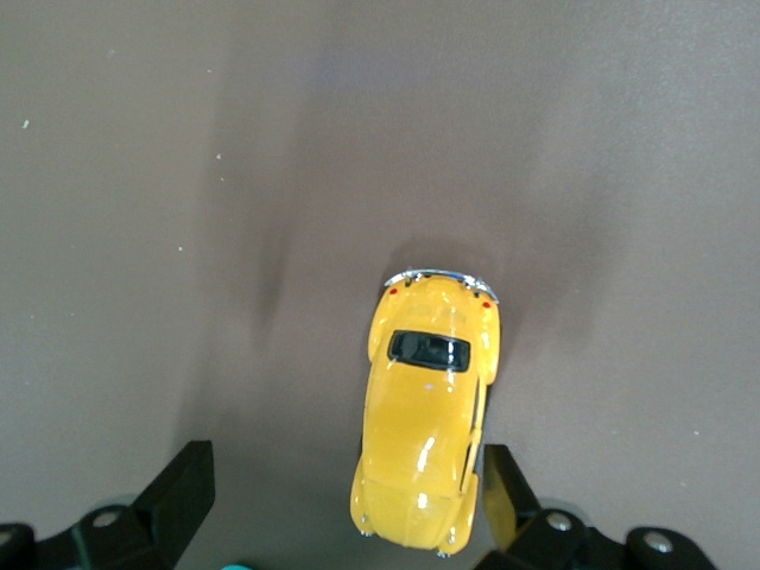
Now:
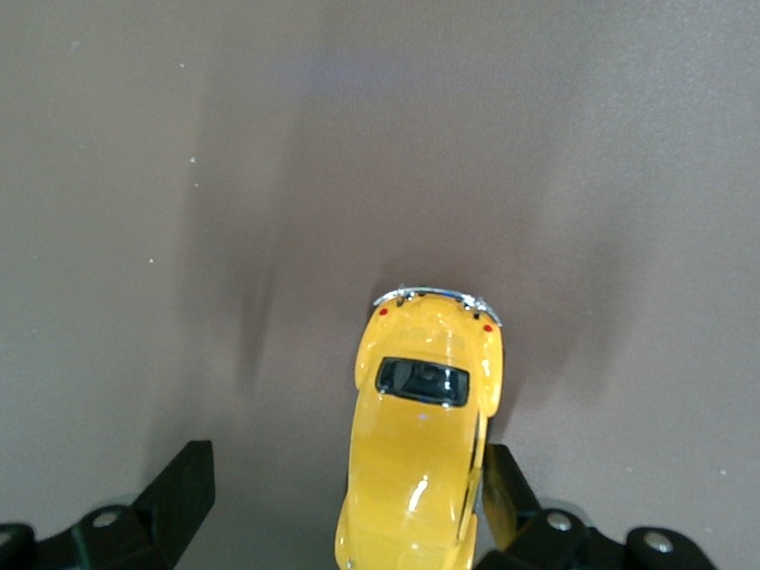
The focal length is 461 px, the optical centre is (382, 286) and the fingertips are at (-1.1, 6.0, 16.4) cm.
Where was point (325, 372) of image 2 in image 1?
[340, 348]
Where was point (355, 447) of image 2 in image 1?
[368, 411]
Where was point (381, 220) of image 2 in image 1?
[390, 209]
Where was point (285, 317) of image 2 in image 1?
[302, 299]
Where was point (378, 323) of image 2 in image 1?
[388, 301]
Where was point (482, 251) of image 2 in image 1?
[481, 236]
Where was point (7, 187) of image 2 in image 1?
[46, 182]
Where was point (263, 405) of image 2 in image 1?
[281, 381]
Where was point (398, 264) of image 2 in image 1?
[405, 249]
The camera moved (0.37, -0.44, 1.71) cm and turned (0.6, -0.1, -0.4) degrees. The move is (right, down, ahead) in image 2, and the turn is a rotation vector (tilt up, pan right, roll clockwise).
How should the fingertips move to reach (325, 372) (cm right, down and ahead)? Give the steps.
In image 1: (340, 348)
Lens distortion: small
With the camera's turn undone = (340, 348) rotated by (-0.6, 0.1, 0.4) degrees = (340, 353)
Disparity in y = 353 - 372 = -19 px
Pixels from centre = 353 - 286 = 67 px
Depth = (focal length * move down - pixels from centre * move ahead) / disparity = (461 * (-0.44) - 67 * 1.71) / (-19) = (-202.84 - 114.57) / (-19) = -317.41 / (-19) = 16.7 cm
Right of the camera = (x - centre x) * depth / focal length = (325 - 382) * 16.7 / 461 = -2.1 cm
Down from the camera = (y - centre y) * depth / focal length = (372 - 286) * 16.7 / 461 = 3.1 cm
From the fingertips = (right, down, depth) - fingertips = (-2.1, 3.1, 16.7) - (-1.1, 6.0, 16.4) = (-1.0, -2.9, 0.3) cm
Is that point where the fingertips would close? no
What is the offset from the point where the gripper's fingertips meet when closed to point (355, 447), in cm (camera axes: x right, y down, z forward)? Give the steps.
In image 1: (368, 411)
Lens distortion: small
With the camera's turn undone = (368, 411) rotated by (-0.6, 0.1, 0.4) degrees = (368, 416)
Disparity in y = 416 - 447 = -31 px
Pixels from centre = 416 - 286 = 130 px
Depth = (focal length * move down - pixels from centre * move ahead) / disparity = (461 * (-0.44) - 130 * 1.71) / (-31) = (-202.84 - 222.3) / (-31) = -425.14 / (-31) = 13.7 cm
Right of the camera = (x - centre x) * depth / focal length = (355 - 382) * 13.7 / 461 = -0.8 cm
Down from the camera = (y - centre y) * depth / focal length = (447 - 286) * 13.7 / 461 = 4.8 cm
From the fingertips = (right, down, depth) - fingertips = (-0.8, 4.8, 13.7) - (-1.1, 6.0, 16.4) = (0.3, -1.2, -2.7) cm
Is that point where the fingertips would close? maybe
